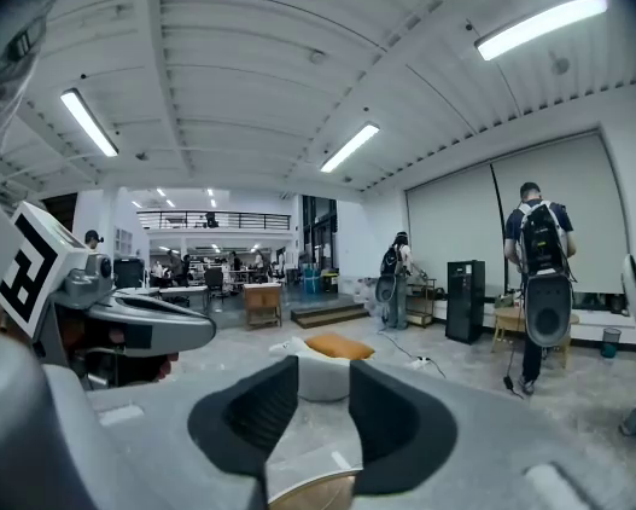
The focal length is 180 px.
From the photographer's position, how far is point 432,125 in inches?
80.31

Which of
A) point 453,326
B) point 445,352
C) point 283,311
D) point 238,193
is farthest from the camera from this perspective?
point 238,193

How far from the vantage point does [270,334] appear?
9.108 ft

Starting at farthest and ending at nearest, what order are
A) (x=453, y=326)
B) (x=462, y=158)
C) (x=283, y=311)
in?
1. (x=283, y=311)
2. (x=462, y=158)
3. (x=453, y=326)

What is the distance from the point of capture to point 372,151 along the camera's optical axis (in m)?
2.851

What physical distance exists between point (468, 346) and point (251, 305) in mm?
3322

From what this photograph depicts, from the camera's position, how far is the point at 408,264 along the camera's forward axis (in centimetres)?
268.0

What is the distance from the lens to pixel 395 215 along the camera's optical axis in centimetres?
367.6

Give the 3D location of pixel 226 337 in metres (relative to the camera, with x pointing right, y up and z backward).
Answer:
(-1.479, -1.306, -2.572)

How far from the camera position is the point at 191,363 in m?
1.692

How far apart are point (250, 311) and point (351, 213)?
362.5cm

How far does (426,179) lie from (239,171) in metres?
3.521

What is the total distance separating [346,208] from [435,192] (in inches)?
102.23

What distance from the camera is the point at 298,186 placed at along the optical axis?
3.819 m

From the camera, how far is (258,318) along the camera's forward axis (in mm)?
3196

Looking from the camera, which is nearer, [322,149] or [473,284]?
[473,284]

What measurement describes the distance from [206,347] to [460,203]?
180.27 inches

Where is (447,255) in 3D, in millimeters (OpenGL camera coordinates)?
(2298, 18, -2850)

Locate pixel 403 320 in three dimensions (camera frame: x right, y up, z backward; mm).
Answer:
(1410, -1068, -2706)

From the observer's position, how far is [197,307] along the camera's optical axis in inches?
122.85

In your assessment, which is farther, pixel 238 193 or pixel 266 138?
pixel 238 193

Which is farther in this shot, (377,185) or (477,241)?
(377,185)

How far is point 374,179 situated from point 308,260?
3.920 m
